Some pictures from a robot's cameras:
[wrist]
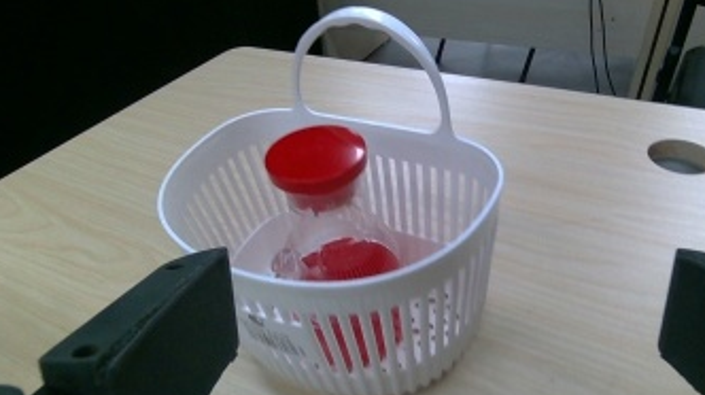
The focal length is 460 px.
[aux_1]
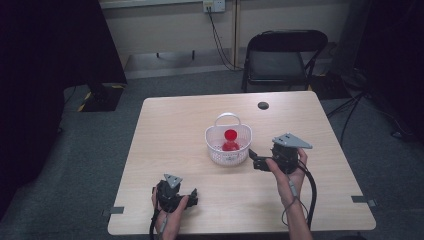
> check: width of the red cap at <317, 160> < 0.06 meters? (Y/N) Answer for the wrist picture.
Y
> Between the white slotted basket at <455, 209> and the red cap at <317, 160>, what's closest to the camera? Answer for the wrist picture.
the red cap
